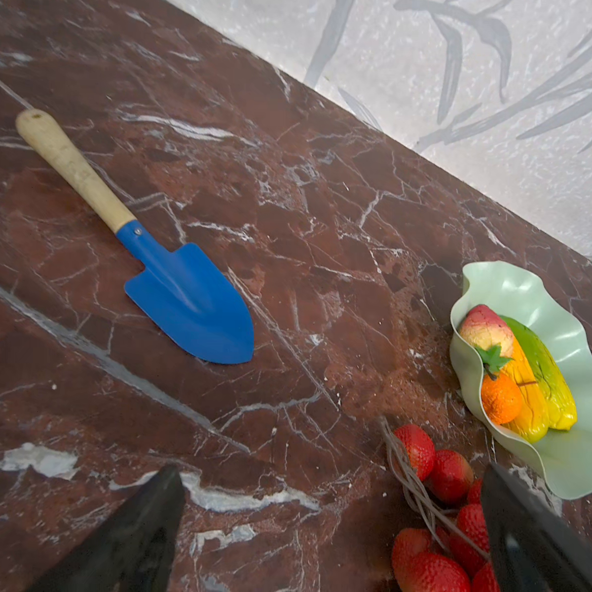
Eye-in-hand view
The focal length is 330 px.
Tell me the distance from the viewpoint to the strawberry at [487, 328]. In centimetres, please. About 30.4 cm
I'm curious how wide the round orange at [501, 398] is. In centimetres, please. About 3.9 cm
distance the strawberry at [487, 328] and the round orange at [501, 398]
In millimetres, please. About 60 mm
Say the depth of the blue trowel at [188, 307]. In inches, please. About 9.4 in
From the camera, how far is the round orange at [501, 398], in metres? About 0.302 m
